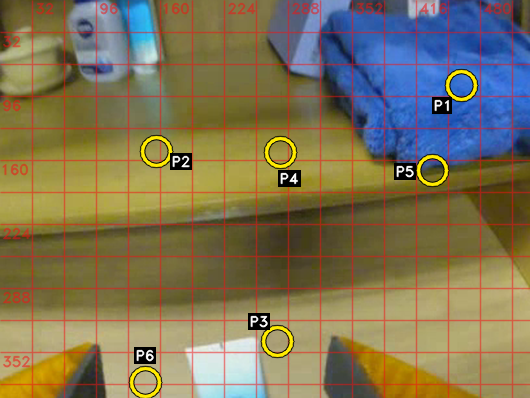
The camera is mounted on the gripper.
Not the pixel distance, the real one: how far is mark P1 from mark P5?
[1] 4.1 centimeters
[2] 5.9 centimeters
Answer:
2
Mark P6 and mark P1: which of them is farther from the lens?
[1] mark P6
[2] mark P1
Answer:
1
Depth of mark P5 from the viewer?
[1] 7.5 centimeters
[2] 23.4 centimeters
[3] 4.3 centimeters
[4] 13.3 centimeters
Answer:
2
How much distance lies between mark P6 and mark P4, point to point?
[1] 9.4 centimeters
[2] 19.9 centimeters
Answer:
2
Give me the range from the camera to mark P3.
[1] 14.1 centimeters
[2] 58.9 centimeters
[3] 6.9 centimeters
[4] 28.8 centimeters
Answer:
4
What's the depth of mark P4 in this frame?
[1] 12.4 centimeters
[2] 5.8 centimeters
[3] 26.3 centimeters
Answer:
3
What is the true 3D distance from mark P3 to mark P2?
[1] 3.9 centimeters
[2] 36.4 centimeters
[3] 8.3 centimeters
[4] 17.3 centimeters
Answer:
4
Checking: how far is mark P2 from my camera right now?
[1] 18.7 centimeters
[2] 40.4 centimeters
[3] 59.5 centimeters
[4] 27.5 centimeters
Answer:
4
